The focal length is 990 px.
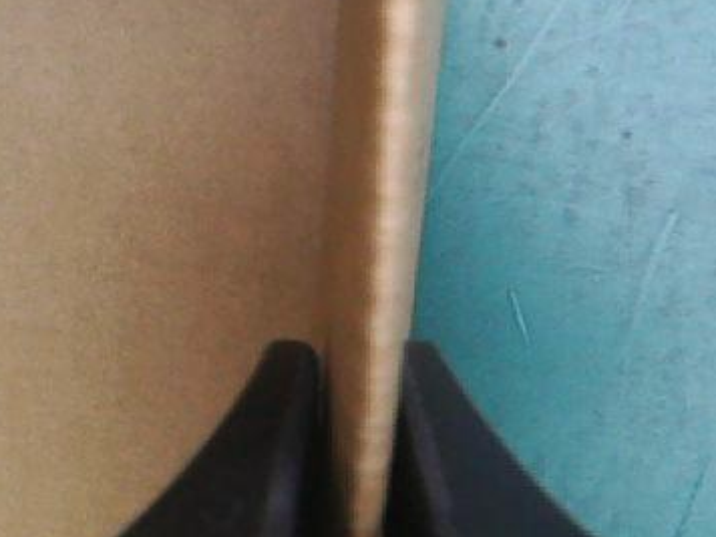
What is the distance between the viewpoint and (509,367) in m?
0.205

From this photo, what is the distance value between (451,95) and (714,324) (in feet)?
0.225

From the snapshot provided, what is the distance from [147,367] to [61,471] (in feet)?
0.096

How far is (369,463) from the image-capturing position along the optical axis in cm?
10.3

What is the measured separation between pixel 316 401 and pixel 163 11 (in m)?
0.103

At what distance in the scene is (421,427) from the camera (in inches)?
3.91

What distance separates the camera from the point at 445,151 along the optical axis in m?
0.200

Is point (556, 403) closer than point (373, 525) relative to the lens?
No

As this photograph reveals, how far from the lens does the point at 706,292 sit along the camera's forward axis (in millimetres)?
200

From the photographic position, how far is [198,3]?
0.184m

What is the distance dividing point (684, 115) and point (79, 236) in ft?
0.401

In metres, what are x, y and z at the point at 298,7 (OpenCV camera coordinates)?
(-0.011, -0.049, 0.183)

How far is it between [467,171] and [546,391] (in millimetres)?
47

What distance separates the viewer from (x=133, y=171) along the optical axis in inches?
7.62

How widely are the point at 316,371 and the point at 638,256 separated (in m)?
0.106

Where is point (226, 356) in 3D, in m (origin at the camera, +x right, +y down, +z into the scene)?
(-0.026, 0.018, 0.202)

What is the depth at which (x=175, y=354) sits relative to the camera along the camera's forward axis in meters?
0.203

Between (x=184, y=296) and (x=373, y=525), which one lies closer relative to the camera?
(x=373, y=525)

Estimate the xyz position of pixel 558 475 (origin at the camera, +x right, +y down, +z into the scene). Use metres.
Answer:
(0.040, 0.041, 0.207)

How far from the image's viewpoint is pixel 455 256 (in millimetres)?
203
